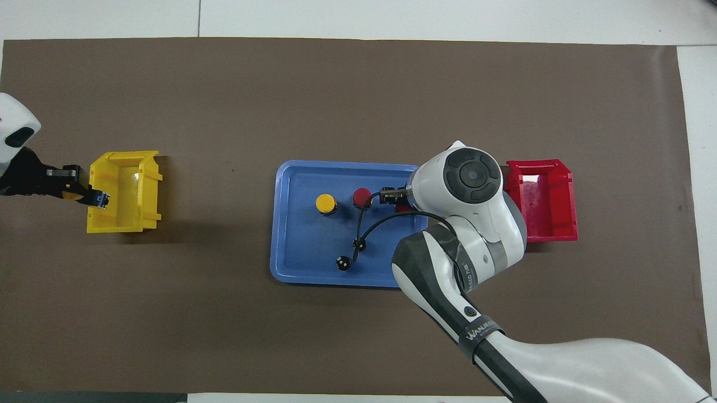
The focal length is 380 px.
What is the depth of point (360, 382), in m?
0.813
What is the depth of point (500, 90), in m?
0.887
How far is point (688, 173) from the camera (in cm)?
86.2
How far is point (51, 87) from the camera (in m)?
0.889
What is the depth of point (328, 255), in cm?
84.3
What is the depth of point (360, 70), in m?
0.894
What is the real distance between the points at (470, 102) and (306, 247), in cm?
50.0
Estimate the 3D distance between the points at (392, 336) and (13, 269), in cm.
84.2
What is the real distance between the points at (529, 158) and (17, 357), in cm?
119.6
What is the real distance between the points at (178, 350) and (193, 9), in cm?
78.0
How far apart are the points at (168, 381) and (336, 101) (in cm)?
70.7
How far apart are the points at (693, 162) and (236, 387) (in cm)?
112.8
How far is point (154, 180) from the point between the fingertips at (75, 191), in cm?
18.1
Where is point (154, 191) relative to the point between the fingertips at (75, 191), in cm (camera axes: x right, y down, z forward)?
4.0, -0.6, 18.1
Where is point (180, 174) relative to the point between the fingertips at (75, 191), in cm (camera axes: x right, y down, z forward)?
8.6, -4.3, 19.8
